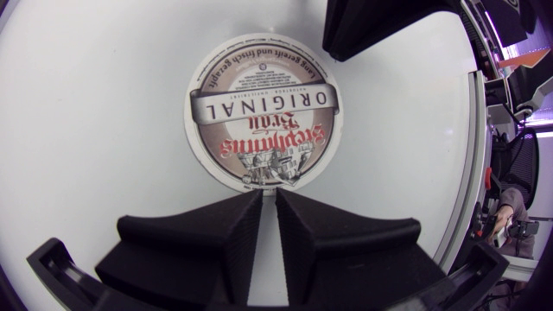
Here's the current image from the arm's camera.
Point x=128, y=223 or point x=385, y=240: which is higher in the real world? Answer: point x=385, y=240
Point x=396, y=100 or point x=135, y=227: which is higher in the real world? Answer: point x=135, y=227
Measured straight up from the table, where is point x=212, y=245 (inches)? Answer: 2.4
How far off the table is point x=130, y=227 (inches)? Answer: 2.1
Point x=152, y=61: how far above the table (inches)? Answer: 0.0
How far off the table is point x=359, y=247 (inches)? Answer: 2.8
